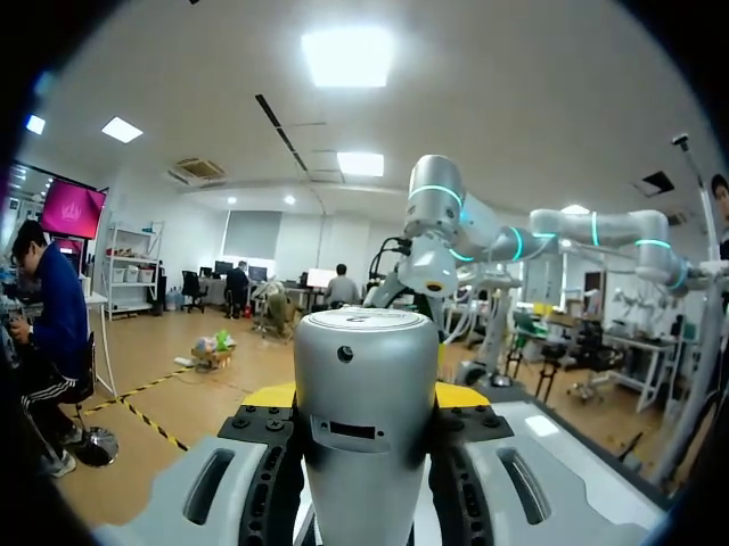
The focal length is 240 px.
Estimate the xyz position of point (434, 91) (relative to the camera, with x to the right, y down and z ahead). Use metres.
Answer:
(0.527, -1.570, 1.479)

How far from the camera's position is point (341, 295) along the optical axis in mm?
3955

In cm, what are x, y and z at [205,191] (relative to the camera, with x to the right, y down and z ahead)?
(-324.8, -177.5, 369.9)

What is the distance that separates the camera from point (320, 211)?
16.103 feet

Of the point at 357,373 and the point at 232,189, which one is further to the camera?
the point at 232,189

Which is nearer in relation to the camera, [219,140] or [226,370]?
[226,370]

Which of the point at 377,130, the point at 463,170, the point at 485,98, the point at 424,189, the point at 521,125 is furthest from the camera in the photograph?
the point at 463,170

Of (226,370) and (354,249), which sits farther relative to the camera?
(354,249)

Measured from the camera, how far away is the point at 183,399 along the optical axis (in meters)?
1.255

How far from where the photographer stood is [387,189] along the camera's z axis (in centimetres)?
372.3

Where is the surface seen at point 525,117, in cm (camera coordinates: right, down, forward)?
(138.5, -146.7, 144.0)

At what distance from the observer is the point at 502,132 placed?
5.847 ft

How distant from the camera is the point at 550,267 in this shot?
3814mm

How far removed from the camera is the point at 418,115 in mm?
1853

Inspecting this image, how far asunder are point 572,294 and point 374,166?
454.4 cm

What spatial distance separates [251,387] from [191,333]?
1.783m

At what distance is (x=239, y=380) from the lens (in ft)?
6.185

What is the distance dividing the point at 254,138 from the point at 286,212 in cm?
260.2

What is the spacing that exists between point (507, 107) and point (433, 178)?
1968mm

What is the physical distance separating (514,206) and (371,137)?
2726 millimetres

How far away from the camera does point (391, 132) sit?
2.222m

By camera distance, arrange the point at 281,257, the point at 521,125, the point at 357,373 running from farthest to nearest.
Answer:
the point at 281,257
the point at 521,125
the point at 357,373

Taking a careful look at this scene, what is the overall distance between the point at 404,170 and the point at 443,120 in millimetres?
1254
